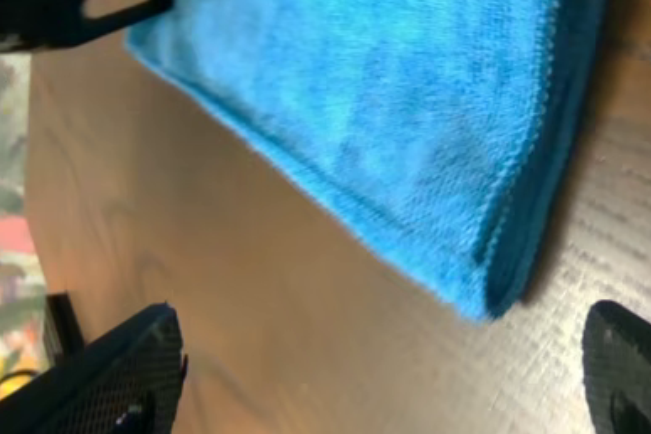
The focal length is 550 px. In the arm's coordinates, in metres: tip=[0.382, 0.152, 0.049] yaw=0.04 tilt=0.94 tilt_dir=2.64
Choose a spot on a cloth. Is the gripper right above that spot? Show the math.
Cloth: at (374, 32)
Where the gripper would land: (568, 287)
Error right in the image ≈ -0.062 m
Error up in the image ≈ 0.072 m
Image right, in the arm's axes = (cos(yaw), sin(yaw)) = (cos(0.04), sin(0.04)) = (0.999, 0.040)
Image up, in the arm's axes = (-sin(yaw), cos(yaw)) = (-0.040, 0.999)
Move = error right × image right + error up × image up = -0.062 × (0.999, 0.040) + 0.072 × (-0.040, 0.999) = (-0.065, 0.069) m
Target = tip + move = (0.382, 0.152) + (-0.065, 0.069) = (0.317, 0.221) m
Distance to move = √((-0.065)² + 0.069²) = 0.095 m
Lined up (within 0.02 m)? 0.095 ≥ 0.02, so no
